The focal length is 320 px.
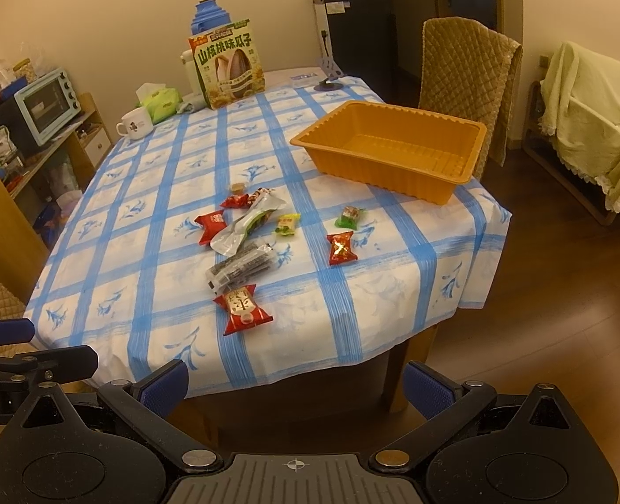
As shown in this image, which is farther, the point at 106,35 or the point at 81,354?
the point at 106,35

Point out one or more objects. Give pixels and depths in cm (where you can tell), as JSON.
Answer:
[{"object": "tray", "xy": [463, 168]}, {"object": "tissue pack", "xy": [159, 101], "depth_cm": 92.6}, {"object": "snack packets", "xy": [244, 248], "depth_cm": 40.4}, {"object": "table", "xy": [155, 252], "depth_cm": 45.9}, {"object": "big upright bag", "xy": [229, 64], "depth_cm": 84.3}, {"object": "mug", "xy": [136, 124], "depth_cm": 83.7}]

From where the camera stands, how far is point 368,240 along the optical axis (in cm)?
41.4

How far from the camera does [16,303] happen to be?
84.6 centimetres

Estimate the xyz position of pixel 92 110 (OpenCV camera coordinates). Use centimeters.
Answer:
(-114.2, -79.6, 137.3)

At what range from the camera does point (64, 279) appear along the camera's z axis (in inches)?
18.01

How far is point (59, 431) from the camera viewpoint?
48 mm

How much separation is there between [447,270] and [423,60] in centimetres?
103.2

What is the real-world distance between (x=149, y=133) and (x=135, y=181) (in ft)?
1.066

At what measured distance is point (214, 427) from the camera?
0.912 meters

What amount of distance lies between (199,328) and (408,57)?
3563mm

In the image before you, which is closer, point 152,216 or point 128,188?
point 152,216

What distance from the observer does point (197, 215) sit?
50.8 centimetres

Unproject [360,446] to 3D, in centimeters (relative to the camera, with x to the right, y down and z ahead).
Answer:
(16.1, 58.3, 86.8)

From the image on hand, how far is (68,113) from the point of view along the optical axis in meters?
1.242

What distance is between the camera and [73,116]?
1.278 metres

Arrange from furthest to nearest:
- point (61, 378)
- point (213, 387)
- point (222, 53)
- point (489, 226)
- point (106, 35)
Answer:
point (106, 35) → point (222, 53) → point (489, 226) → point (213, 387) → point (61, 378)

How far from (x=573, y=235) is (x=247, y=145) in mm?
1693
